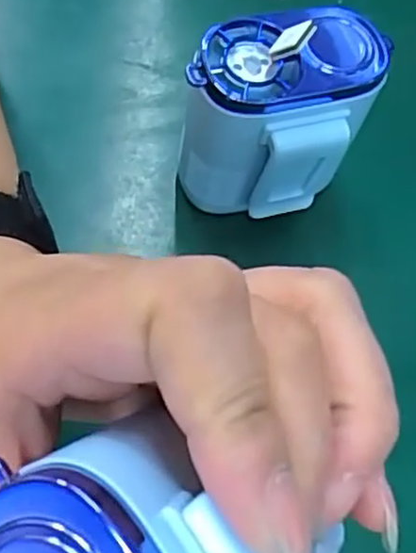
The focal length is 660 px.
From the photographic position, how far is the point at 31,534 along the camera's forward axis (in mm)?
107

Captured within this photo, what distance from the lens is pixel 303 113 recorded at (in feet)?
0.732

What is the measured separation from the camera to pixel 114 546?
103 millimetres

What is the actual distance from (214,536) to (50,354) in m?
0.040

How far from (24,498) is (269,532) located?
37mm

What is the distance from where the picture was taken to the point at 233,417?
0.110 metres

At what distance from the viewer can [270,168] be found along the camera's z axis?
23.9cm

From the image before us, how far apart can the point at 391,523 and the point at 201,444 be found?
77 millimetres

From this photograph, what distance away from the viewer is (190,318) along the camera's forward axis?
109mm

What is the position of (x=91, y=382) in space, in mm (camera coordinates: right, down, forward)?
(-22, 19, 128)

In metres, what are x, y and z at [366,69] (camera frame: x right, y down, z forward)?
(0.054, -0.071, 0.223)

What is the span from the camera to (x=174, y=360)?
0.111m

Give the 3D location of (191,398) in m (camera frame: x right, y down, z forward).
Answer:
(-0.003, 0.019, 0.111)

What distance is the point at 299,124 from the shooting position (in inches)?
8.83

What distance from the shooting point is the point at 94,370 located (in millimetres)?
124
